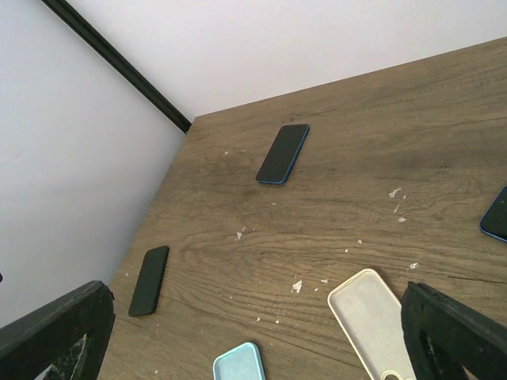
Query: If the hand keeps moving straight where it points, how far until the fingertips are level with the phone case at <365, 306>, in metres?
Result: 0.218 m
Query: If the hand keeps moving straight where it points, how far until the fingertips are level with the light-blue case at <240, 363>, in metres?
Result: 0.221 m
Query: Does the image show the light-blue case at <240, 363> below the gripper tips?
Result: yes
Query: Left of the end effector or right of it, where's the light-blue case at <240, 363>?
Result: left
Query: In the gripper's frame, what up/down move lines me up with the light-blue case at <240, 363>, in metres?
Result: down 0.341 m
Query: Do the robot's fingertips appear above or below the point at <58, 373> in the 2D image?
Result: above
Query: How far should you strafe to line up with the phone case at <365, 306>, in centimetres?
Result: right 13.9 cm
